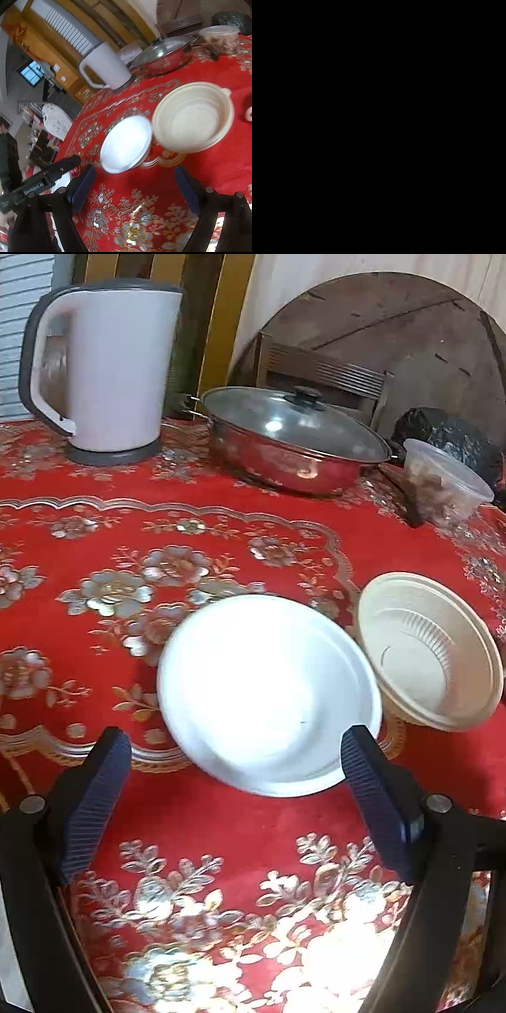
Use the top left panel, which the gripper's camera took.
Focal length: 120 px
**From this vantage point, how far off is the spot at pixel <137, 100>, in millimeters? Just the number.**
394

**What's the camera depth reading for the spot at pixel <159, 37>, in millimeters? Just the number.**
792

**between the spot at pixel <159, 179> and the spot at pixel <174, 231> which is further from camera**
spot at pixel <159, 179>

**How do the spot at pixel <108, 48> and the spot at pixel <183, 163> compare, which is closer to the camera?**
spot at pixel <183, 163>

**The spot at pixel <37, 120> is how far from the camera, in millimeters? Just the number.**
2605

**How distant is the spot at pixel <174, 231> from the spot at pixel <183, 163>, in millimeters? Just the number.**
115

